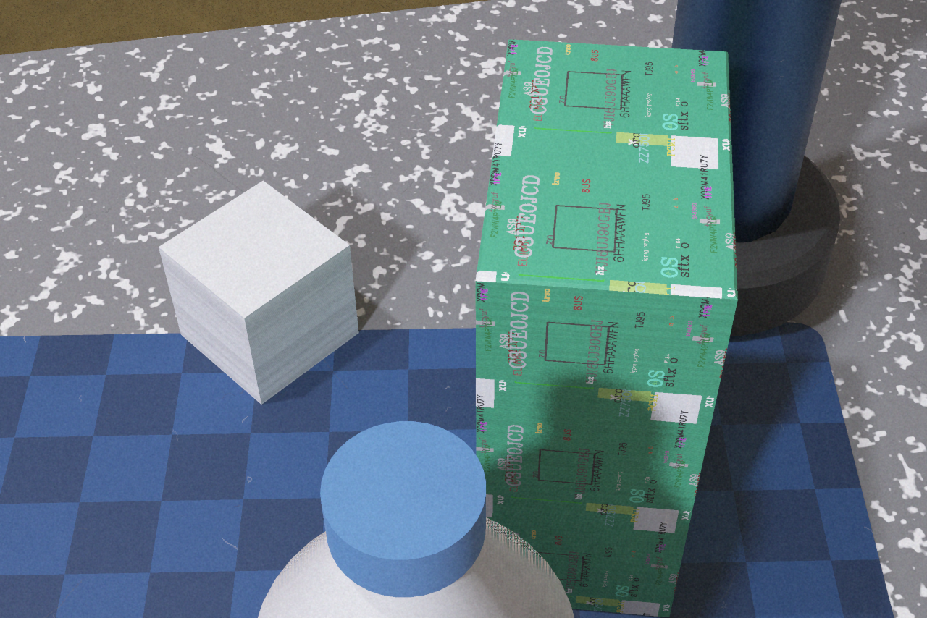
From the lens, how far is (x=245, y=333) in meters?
0.47

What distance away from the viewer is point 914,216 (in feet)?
1.84

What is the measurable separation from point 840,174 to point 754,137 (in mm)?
131

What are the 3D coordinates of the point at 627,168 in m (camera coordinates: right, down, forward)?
(0.043, -0.037, 0.351)

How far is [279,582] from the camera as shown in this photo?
28.9cm

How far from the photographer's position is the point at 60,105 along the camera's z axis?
2.013ft

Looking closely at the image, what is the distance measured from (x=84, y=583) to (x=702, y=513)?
0.21 meters

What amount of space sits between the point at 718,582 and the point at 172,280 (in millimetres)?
222

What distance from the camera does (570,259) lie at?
32.9 cm

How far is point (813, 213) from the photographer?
1.680 ft

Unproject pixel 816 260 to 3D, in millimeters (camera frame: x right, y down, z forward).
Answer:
(132, -18, 500)

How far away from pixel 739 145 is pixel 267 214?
17.2 cm

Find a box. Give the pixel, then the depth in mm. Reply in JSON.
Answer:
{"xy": [605, 309], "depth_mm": 329}

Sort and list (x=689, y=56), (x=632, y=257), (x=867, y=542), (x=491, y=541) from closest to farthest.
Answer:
(x=491, y=541), (x=632, y=257), (x=689, y=56), (x=867, y=542)

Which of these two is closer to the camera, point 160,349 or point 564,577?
point 564,577

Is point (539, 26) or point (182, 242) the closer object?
point (182, 242)

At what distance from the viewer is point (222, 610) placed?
44.1 centimetres

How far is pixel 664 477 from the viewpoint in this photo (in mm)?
379
